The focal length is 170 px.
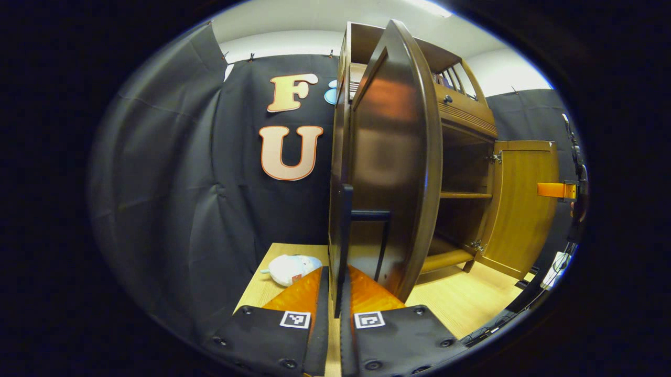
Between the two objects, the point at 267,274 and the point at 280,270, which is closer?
the point at 280,270

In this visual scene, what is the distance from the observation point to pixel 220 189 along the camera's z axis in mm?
764

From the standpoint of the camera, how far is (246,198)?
88.3 centimetres

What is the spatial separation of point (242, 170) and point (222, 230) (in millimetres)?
398

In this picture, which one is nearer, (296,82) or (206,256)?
(206,256)

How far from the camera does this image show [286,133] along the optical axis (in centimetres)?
80.6

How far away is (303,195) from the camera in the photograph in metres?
0.891

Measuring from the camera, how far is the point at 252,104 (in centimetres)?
76.9

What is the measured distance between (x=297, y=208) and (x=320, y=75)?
0.924 metres

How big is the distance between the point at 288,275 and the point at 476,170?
824mm

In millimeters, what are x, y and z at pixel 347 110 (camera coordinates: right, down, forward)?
(30, -210, 339)

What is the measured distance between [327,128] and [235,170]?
1.886 ft

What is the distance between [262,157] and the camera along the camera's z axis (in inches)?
32.44

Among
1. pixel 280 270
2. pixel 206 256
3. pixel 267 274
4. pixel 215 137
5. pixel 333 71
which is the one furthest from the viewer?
pixel 333 71

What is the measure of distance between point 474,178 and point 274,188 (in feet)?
3.190

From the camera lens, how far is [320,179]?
0.872 metres

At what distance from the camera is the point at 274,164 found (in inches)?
32.95

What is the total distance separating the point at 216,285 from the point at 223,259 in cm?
19.1

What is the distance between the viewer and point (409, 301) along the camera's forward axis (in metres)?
0.390

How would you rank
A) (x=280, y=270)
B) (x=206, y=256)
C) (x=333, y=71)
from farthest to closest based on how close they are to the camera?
(x=333, y=71), (x=206, y=256), (x=280, y=270)

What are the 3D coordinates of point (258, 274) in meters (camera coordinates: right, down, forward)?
(-0.291, 0.364, 0.529)

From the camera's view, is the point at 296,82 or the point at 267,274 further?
the point at 296,82

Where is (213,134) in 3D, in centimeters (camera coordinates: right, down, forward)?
(-66.0, -35.9, 69.1)
